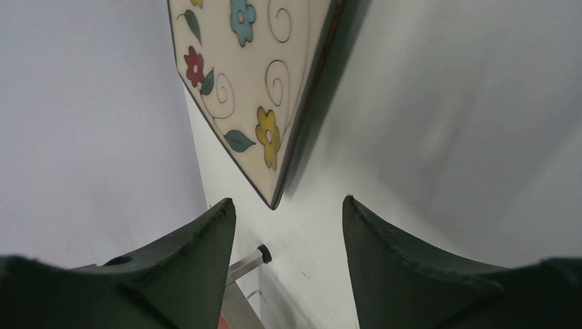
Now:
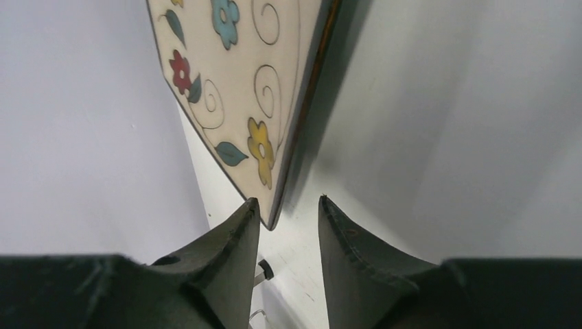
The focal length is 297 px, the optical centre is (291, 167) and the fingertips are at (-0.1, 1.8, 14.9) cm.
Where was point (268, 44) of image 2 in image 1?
[280, 42]
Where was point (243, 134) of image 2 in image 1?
[251, 122]
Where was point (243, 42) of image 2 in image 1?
[258, 40]
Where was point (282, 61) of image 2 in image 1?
[292, 56]
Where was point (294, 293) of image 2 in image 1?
[290, 274]
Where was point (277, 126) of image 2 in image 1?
[285, 113]
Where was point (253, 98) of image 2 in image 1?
[264, 89]
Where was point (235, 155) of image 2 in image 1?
[242, 142]
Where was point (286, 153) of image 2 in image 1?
[292, 137]
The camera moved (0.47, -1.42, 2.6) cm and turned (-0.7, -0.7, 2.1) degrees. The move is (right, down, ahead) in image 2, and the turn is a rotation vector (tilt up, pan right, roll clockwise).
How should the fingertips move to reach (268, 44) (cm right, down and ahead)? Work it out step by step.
Match in image 1: (280, 42)
Lens distortion: small
With the camera's turn undone = (280, 42) rotated by (0.7, 0.7, -2.1) degrees = (279, 38)
Shift in x = 279 - 268 = 11 px
Pixels from centre = 279 - 291 = -12 px
Depth = (focal length × move right - pixels from centre × move ahead) / shift = (297 × 0.47 - (-12) × 2.6) / 11 = (139.59 - (-31.2)) / 11 = 170.79 / 11 = 15.5 cm
Right of the camera = (x - centre x) × depth / focal length = (268 - 291) × 15.5 / 297 = -1.2 cm
Down from the camera = (y - centre y) × depth / focal length = (44 - 167) × 15.5 / 297 = -6.4 cm
Offset = (right, down, depth) - fingertips = (-1.2, -6.4, 15.5) - (-0.1, 1.8, 14.9) = (-1.1, -8.2, 0.6) cm
Between the fingers? no
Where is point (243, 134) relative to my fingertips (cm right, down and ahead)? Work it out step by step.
Match in image 1: (251, 122)
Lens distortion: small
With the camera's turn undone = (251, 122) rotated by (0.7, 0.7, -2.1) degrees = (253, 120)
Shift in y = 120 - 134 = -14 px
Pixels from centre = 120 - 167 = -47 px
Depth = (focal length × move down - pixels from centre × move ahead) / shift = (297 × (-1.42) - (-47) × 2.6) / (-14) = (-421.74 - (-122.2)) / (-14) = -299.54 / (-14) = 21.4 cm
Right of the camera = (x - centre x) × depth / focal length = (243 - 291) × 21.4 / 297 = -3.5 cm
Down from the camera = (y - centre y) × depth / focal length = (134 - 167) × 21.4 / 297 = -2.4 cm
Offset = (right, down, depth) - fingertips = (-3.5, -2.4, 21.4) - (-0.1, 1.8, 14.9) = (-3.4, -4.2, 6.5) cm
Between the fingers? no
